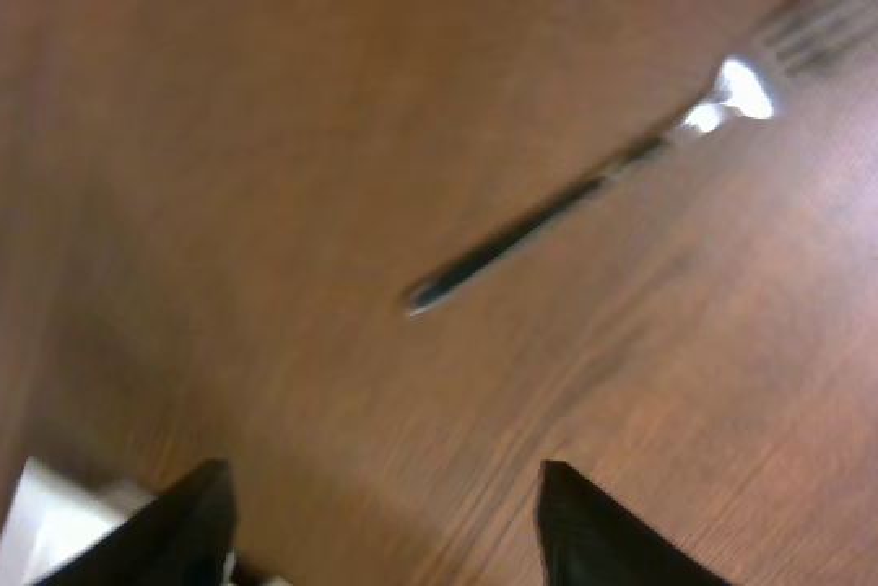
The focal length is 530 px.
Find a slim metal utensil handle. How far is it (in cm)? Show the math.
Pixel: (465, 267)
Edge pixels: (408, 307), (662, 133)
Apparent size = sqrt((662 - 408)**2 + (307 - 133)**2) = 308 px
Physical size ~ 12.6 cm
Depth = focal length * physical size / apparent size = 530 * 12.6 / 308 = 21.7 cm
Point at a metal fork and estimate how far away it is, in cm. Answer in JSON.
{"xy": [815, 31], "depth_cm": 18.9}
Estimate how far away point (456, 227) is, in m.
0.23
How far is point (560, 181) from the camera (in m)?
0.22
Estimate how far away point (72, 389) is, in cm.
30.2
